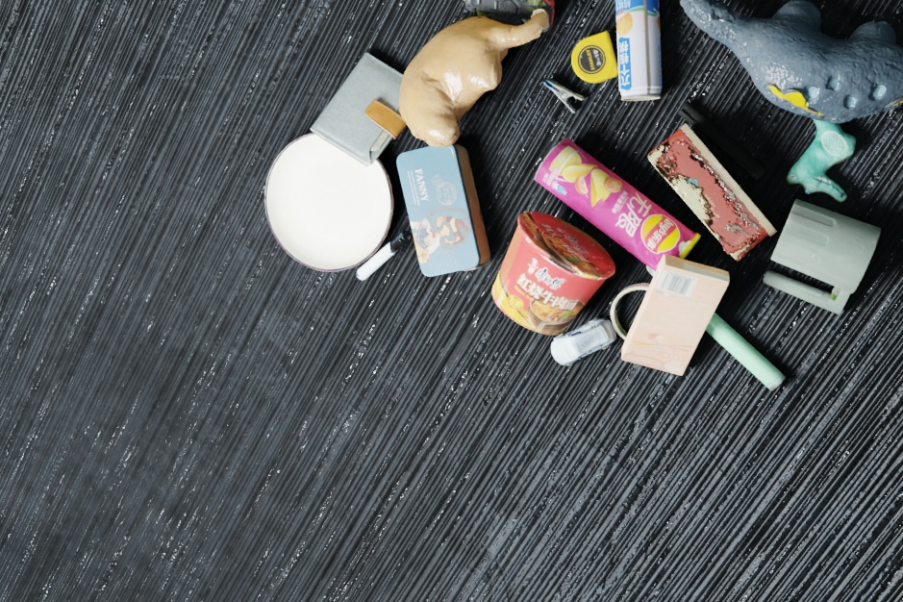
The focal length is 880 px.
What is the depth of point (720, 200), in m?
1.026
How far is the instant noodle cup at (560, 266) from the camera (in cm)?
111.3
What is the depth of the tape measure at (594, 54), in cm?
110.9
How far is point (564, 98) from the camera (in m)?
1.116
